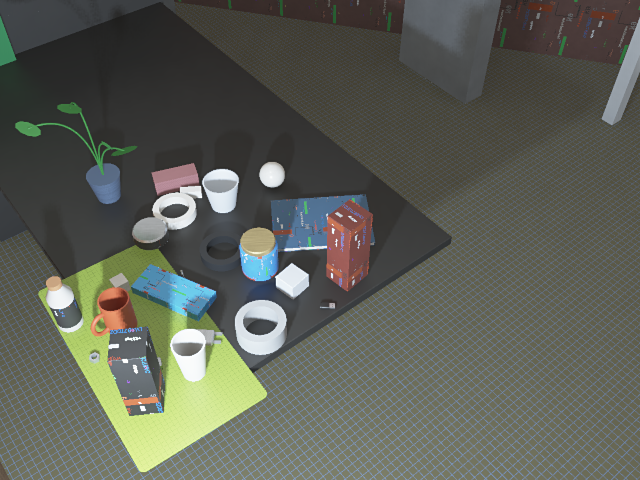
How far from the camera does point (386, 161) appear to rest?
298.8cm

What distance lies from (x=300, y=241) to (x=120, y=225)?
0.456 metres

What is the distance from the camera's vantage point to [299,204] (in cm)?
180.1

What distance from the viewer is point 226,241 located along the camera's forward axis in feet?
5.660

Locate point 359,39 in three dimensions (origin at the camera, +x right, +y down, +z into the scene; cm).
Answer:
(20.2, -102.7, 361.5)

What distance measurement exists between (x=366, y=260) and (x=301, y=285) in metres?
0.159

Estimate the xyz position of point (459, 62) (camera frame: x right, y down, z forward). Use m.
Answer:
(0.623, -0.792, 3.150)

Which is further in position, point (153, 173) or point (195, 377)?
point (153, 173)

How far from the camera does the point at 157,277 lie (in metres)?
1.621

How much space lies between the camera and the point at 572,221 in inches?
108.54

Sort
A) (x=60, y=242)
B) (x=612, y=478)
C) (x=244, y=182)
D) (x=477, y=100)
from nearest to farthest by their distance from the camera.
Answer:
1. (x=60, y=242)
2. (x=244, y=182)
3. (x=612, y=478)
4. (x=477, y=100)

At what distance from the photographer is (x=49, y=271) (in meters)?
2.578

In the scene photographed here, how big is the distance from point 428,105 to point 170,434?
88.87 inches

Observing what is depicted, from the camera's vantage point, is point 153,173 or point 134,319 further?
point 153,173

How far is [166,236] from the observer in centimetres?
171.2

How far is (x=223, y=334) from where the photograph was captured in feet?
5.075

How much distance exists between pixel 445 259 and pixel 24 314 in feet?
4.965

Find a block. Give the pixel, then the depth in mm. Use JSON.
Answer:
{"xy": [292, 281], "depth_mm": 1591}
